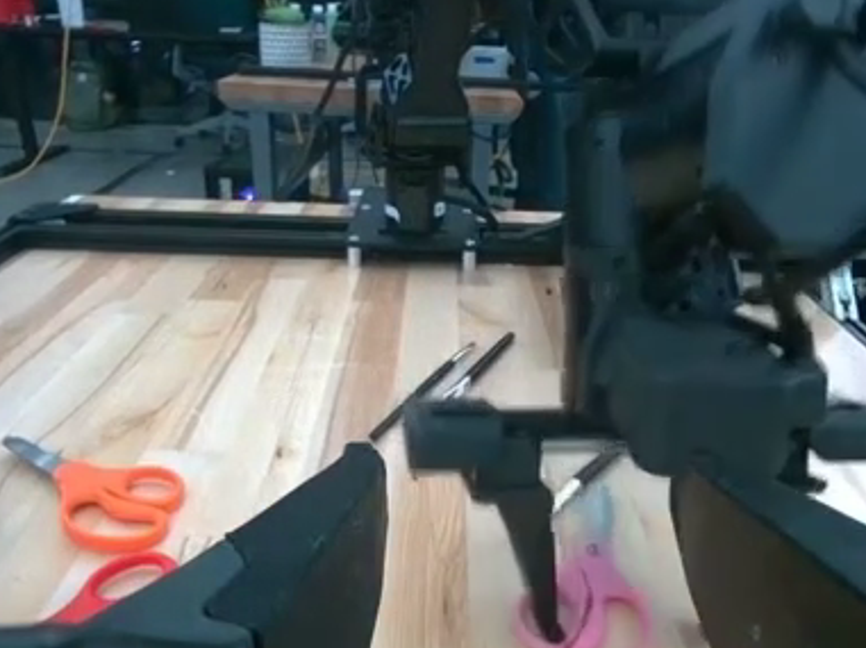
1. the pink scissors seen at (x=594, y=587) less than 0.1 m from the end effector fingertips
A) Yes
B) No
B)
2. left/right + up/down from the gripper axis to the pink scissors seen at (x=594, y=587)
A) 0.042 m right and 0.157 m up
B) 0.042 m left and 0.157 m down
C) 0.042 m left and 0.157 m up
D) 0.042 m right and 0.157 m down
D)
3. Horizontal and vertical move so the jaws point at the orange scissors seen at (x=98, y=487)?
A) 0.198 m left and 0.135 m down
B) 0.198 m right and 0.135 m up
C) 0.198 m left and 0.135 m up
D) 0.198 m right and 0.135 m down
A)
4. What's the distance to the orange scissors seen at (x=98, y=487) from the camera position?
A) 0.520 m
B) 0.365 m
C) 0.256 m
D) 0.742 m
B)
